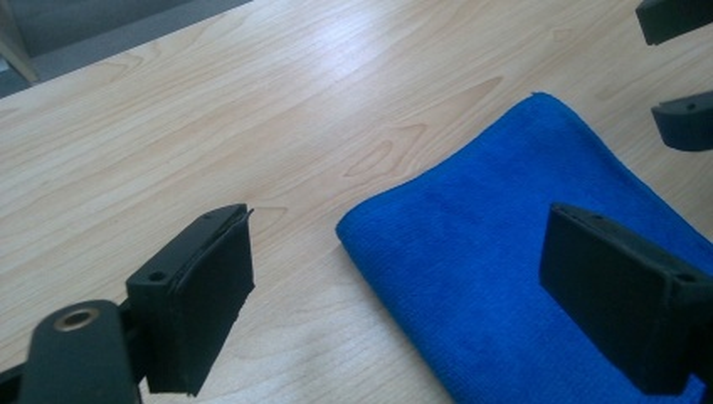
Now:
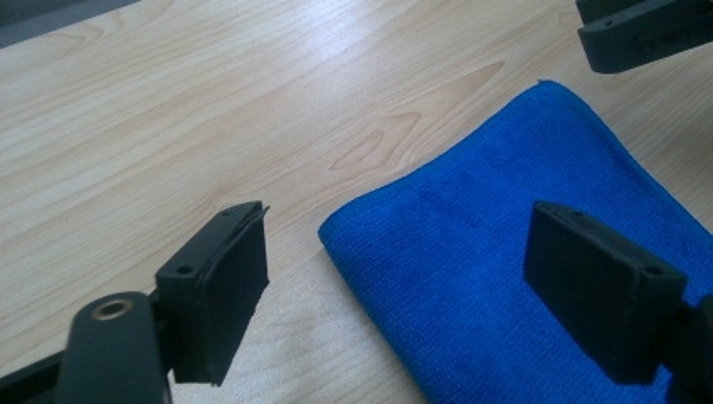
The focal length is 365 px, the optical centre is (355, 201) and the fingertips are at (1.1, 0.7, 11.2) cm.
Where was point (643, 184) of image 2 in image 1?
[629, 184]
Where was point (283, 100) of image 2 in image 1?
[302, 115]
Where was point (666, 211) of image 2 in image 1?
[651, 208]
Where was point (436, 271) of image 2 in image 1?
[440, 262]
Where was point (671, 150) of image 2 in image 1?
[660, 154]
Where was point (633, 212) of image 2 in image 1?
[621, 209]
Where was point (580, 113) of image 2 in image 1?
[570, 121]
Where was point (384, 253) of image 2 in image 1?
[393, 245]
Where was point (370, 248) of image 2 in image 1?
[381, 241]
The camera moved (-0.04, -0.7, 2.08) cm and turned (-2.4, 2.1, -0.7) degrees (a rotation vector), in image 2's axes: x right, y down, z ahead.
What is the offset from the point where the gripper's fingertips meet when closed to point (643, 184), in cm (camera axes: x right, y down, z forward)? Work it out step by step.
In image 1: (629, 184)
Lens distortion: small
Corrected for the turn = (629, 184) rotated by (2.4, -2.1, 0.7) degrees = (610, 172)
Parallax in x = 610 - 643 = -33 px
Pixels from centre = 610 - 355 = 255 px
Depth = (focal length * move right - pixels from centre * move ahead) / parallax = (365 * (-0.04) - 255 * 2.08) / (-33) = (-14.6 - 530.4) / (-33) = -545 / (-33) = 16.5 cm
Right of the camera ≈ 13.2 cm
Down from the camera ≈ -0.8 cm
From the fingertips = (right, down, depth) - fingertips = (13.2, -0.8, 16.5) - (1.1, 0.7, 11.2) = (12.1, -1.5, 5.3) cm
Between the fingers? no
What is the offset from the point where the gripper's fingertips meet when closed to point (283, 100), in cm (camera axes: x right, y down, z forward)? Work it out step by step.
In image 1: (302, 115)
Lens distortion: small
Corrected for the turn = (302, 115) rotated by (2.4, -2.1, 0.7) degrees = (289, 97)
Parallax in x = 289 - 283 = 6 px, too small to triangulate
Depth ≈ 20.7 cm
Right of the camera = (x - centre x) * depth / focal length = (283 - 355) * 20.7 / 365 = -4.1 cm
Down from the camera = (y - centre y) * depth / focal length = (100 - 201) * 20.7 / 365 = -5.7 cm
From the fingertips = (right, down, depth) - fingertips = (-4.1, -5.7, 20.7) - (1.1, 0.7, 11.2) = (-5.2, -6.4, 9.5) cm
Between the fingers? no
